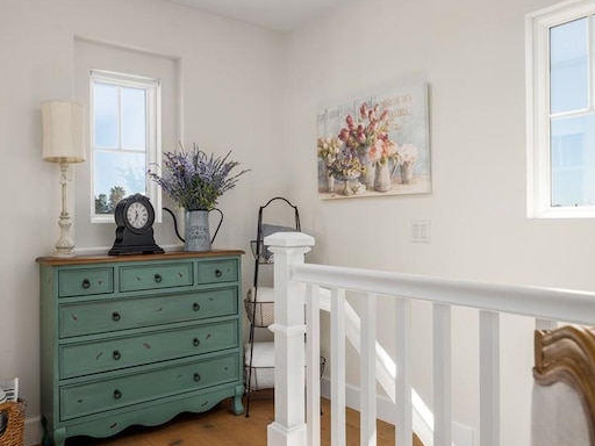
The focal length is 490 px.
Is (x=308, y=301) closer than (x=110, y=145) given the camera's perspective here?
Yes

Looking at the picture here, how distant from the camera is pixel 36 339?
2.57 metres

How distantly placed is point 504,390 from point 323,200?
158cm

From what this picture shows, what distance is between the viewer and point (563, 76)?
227 centimetres

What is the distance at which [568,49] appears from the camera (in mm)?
2250

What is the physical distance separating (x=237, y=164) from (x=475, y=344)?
6.06 feet

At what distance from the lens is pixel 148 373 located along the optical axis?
2.58 metres

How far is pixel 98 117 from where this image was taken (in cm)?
291

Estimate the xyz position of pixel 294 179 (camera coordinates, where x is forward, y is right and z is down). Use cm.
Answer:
(358, -2, -32)

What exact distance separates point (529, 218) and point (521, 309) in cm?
149

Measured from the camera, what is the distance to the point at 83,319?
238cm

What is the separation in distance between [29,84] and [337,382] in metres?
2.27

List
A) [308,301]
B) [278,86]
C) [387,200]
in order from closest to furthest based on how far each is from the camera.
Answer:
[308,301]
[387,200]
[278,86]

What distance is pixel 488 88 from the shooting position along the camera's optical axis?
96.4 inches

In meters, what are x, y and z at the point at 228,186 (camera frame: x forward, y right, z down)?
(3.10, -0.44, -0.23)

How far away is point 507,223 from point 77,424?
2.29 meters

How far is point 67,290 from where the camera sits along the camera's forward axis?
2.34m

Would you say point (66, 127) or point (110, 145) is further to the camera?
point (110, 145)

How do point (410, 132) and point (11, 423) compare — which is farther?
point (410, 132)

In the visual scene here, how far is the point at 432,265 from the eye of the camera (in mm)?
2679

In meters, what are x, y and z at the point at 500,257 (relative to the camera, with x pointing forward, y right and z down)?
(2.39, 0.97, 0.16)

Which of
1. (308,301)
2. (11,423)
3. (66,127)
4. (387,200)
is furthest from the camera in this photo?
(387,200)

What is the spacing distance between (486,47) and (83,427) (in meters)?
2.73
